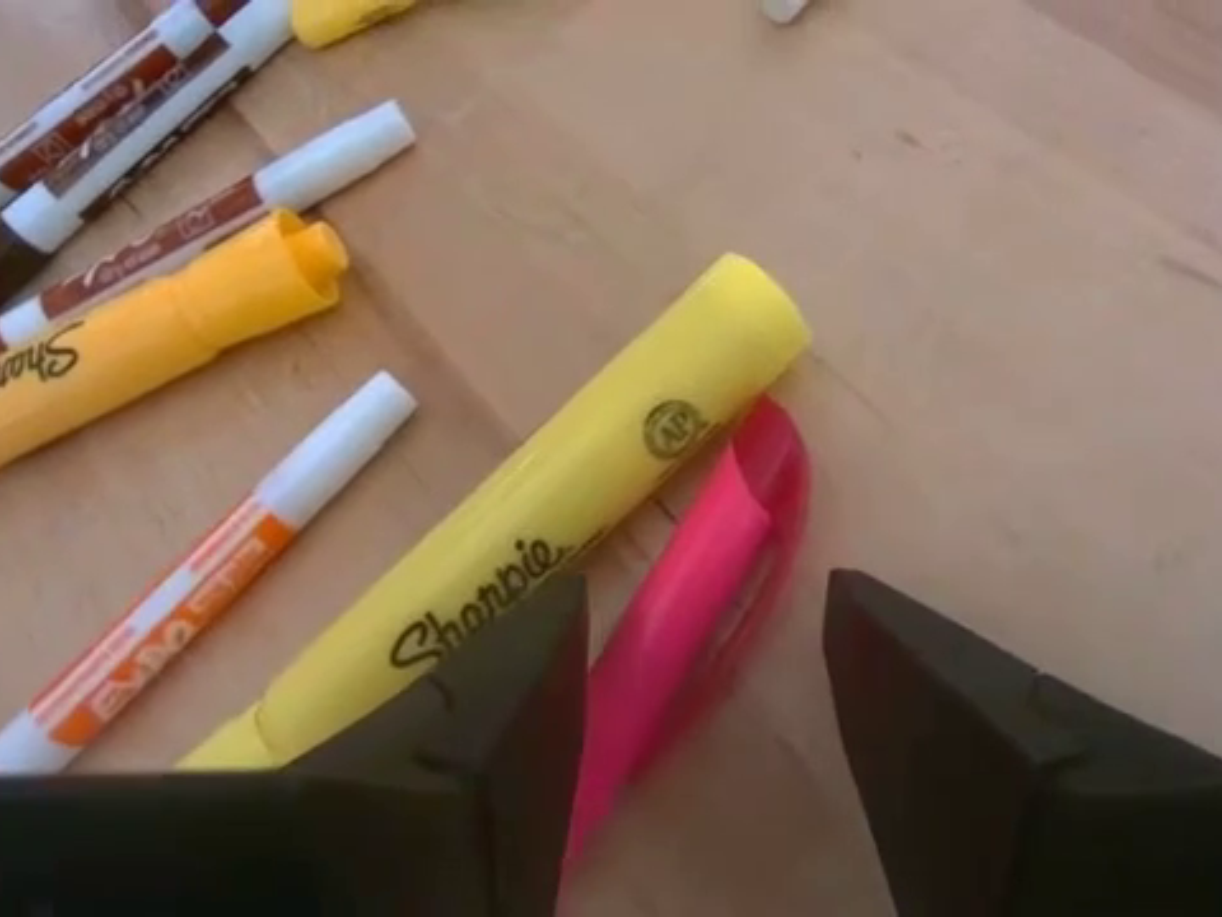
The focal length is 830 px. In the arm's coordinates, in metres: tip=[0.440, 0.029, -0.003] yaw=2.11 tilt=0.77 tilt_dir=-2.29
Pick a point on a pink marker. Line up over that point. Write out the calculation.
Pink marker: at (658, 686)
Spot straight below the gripper: (716, 604)
Offset right in the picture ≈ -0.008 m
Offset up in the picture ≈ -0.011 m
Picture right, in the arm's axes = (cos(yaw), sin(yaw)) = (cos(2.11), sin(2.11)) = (-0.513, 0.858)
Picture up, in the arm's axes = (-sin(yaw), cos(yaw)) = (-0.858, -0.513)
Move = offset right × picture right + offset up × picture up = -0.008 × (-0.513, 0.858) + (-0.011) × (-0.858, -0.513) = (0.014, -0.001) m
Goal = tip + move = (0.440, 0.029) + (0.014, -0.001) = (0.454, 0.028) m
Distance to move = √(0.014² + (-0.001)²) = 0.014 m
Lined up already (within 0.02 m)? 0.014 < 0.02, so yes
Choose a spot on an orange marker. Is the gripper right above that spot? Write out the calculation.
Orange marker: at (194, 594)
Spot straight below the gripper: (716, 604)
Offset right in the picture ≈ -0.085 m
Offset up in the picture ≈ 0.006 m
Picture right, in the arm's axes = (cos(yaw), sin(yaw)) = (cos(2.11), sin(2.11)) = (-0.513, 0.858)
Picture up, in the arm's axes = (-sin(yaw), cos(yaw)) = (-0.858, -0.513)
Move = offset right × picture right + offset up × picture up = -0.085 × (-0.513, 0.858) + 0.006 × (-0.858, -0.513) = (0.038, -0.076) m
Goal = tip + move = (0.440, 0.029) + (0.038, -0.076) = (0.478, -0.047) m
Distance to move = √(0.038² + (-0.076)²) = 0.085 m
Lined up (within 0.02 m)? 0.085 ≥ 0.02, so no
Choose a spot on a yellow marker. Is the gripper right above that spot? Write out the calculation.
Yellow marker: at (263, 281)
Spot straight below the gripper: (716, 604)
Offset right in the picture ≈ -0.076 m
Offset up in the picture ≈ 0.058 m
Picture right, in the arm's axes = (cos(yaw), sin(yaw)) = (cos(2.11), sin(2.11)) = (-0.513, 0.858)
Picture up, in the arm's axes = (-sin(yaw), cos(yaw)) = (-0.858, -0.513)
Move = offset right × picture right + offset up × picture up = -0.076 × (-0.513, 0.858) + 0.058 × (-0.858, -0.513) = (-0.011, -0.095) m
Goal = tip + move = (0.440, 0.029) + (-0.011, -0.095) = (0.429, -0.066) m
Distance to move = √((-0.011)² + (-0.095)²) = 0.096 m
Lined up (within 0.02 m)? 0.096 ≥ 0.02, so no
